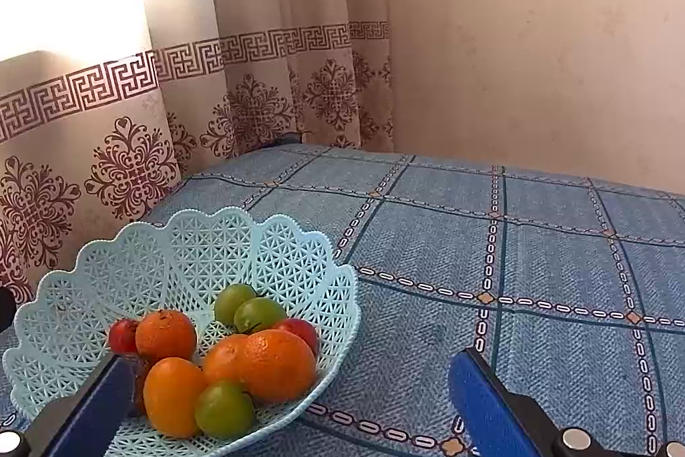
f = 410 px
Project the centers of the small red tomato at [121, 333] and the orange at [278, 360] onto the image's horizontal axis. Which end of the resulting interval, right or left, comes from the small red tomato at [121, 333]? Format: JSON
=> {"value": "left"}
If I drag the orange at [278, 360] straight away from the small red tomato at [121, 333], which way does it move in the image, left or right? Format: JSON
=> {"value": "right"}
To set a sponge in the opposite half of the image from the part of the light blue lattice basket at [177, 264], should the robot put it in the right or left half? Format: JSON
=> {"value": "right"}
